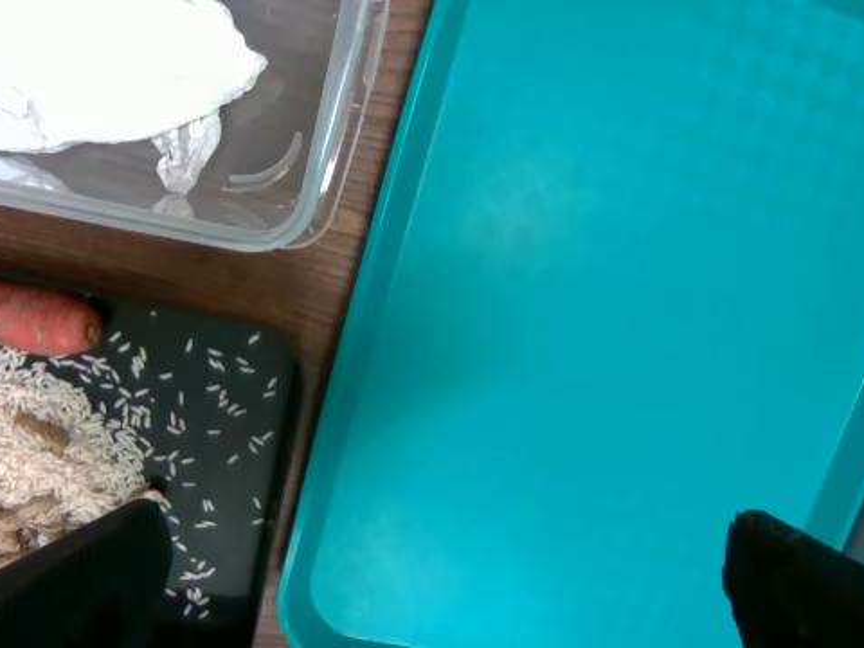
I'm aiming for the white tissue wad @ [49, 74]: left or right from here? left
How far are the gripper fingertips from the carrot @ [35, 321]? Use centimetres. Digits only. 23.2
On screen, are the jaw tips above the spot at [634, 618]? yes
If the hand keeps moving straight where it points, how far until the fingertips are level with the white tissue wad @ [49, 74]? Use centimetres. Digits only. 16.7
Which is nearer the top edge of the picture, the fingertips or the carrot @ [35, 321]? the carrot @ [35, 321]
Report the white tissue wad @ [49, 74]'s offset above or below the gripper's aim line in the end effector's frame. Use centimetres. 6.1 up
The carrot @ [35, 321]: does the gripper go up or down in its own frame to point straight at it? down
